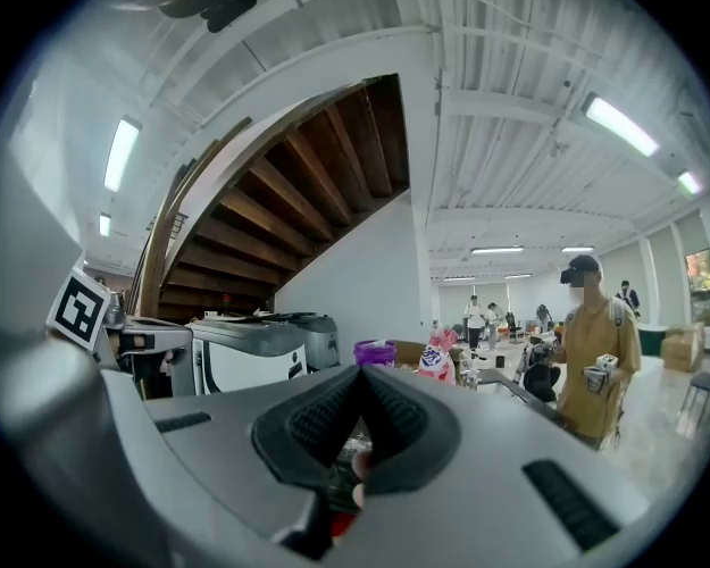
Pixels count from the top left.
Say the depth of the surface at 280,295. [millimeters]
1999 millimeters
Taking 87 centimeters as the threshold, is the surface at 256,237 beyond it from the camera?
Yes
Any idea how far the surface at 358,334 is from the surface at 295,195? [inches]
54.3 inches
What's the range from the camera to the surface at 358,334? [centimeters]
170.0 centimeters
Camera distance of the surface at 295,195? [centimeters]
119.4 centimeters
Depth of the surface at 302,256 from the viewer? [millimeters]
1919 millimeters
